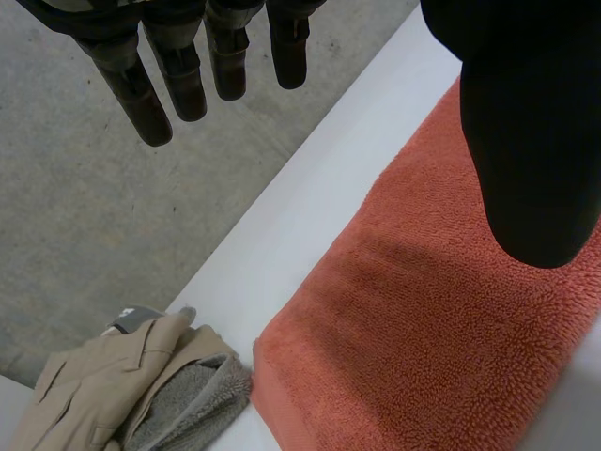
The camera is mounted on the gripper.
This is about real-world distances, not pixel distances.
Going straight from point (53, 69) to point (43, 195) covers 7 in.
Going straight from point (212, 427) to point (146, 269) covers 16 in.
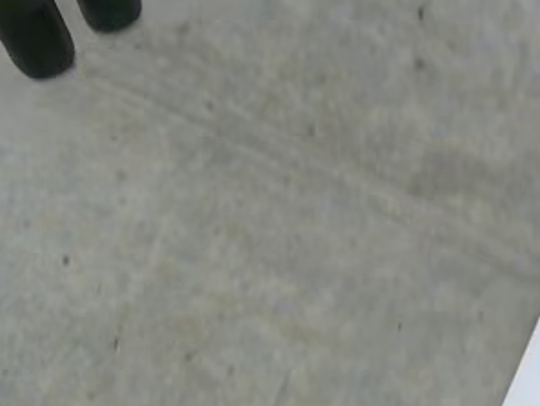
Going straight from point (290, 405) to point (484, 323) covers 6 in.
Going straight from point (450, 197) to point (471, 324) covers 4 in.
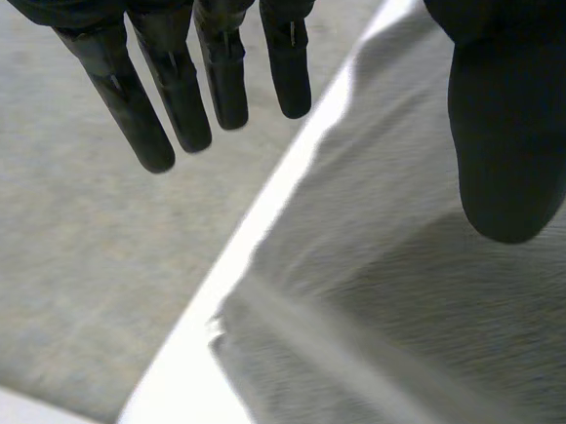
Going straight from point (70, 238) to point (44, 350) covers 7 in.
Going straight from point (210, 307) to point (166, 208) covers 8 in.
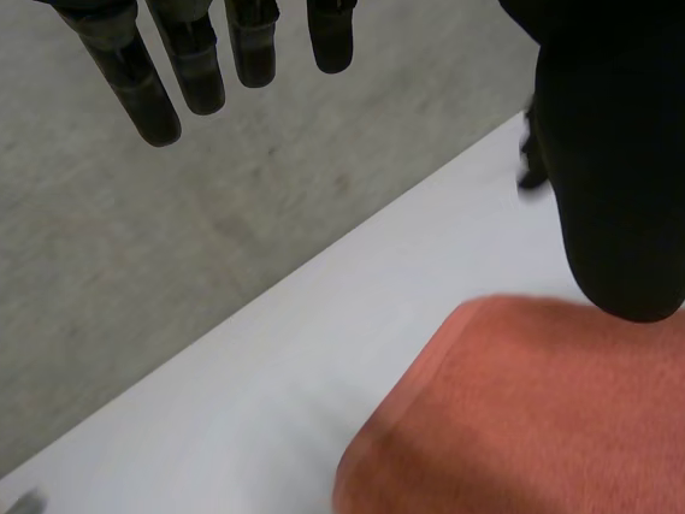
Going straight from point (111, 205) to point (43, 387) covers 9 in.
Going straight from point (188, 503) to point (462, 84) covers 30 in.
